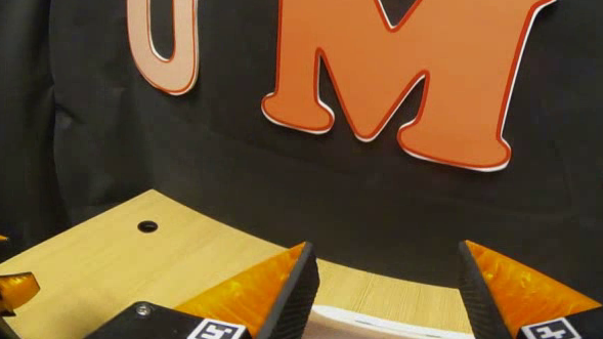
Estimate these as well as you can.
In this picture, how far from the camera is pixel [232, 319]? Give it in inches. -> I'd estimate 3.9 in.
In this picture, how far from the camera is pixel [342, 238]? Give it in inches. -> I'd estimate 21.2 in.
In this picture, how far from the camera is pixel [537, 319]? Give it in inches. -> I'd estimate 2.9 in.
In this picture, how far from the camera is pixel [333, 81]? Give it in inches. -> I'd estimate 14.3 in.
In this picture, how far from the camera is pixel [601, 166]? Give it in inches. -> I'd estimate 10.6 in.
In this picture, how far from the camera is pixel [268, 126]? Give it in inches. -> I'd estimate 18.2 in.
